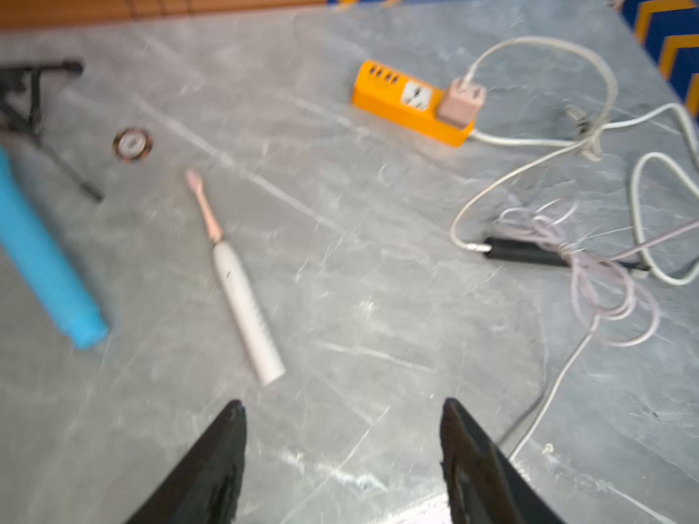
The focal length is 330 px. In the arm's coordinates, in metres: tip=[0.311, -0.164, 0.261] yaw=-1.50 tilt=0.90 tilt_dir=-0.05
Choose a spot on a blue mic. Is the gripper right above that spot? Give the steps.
Blue mic: at (10, 228)
Where the gripper would land: (308, 396)
Offset right in the picture ≈ -0.270 m
Offset up in the picture ≈ 0.128 m
Picture right, in the arm's axes = (cos(yaw), sin(yaw)) = (cos(-1.50), sin(-1.50)) = (0.071, -0.997)
Picture up, in the arm's axes = (-sin(yaw), cos(yaw)) = (0.997, 0.071)
Move = offset right × picture right + offset up × picture up = -0.270 × (0.071, -0.997) + 0.128 × (0.997, 0.071) = (0.108, 0.278) m
Target = tip + move = (0.311, -0.164) + (0.108, 0.278) = (0.419, 0.114) m
Length of the move = √(0.108² + 0.278²) = 0.298 m
Lined up (within 0.02 m)? 0.298 ≥ 0.02, so no
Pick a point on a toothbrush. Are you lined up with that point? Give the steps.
Toothbrush: at (243, 293)
Where the gripper would land: (308, 396)
Offset right in the picture ≈ -0.067 m
Offset up in the picture ≈ 0.084 m
Picture right, in the arm's axes = (cos(yaw), sin(yaw)) = (cos(-1.50), sin(-1.50)) = (0.071, -0.997)
Picture up, in the arm's axes = (-sin(yaw), cos(yaw)) = (0.997, 0.071)
Move = offset right × picture right + offset up × picture up = -0.067 × (0.071, -0.997) + 0.084 × (0.997, 0.071) = (0.079, 0.073) m
Target = tip + move = (0.311, -0.164) + (0.079, 0.073) = (0.390, -0.091) m
Length of the move = √(0.079² + 0.073²) = 0.108 m
Lined up (within 0.02 m)? 0.108 ≥ 0.02, so no
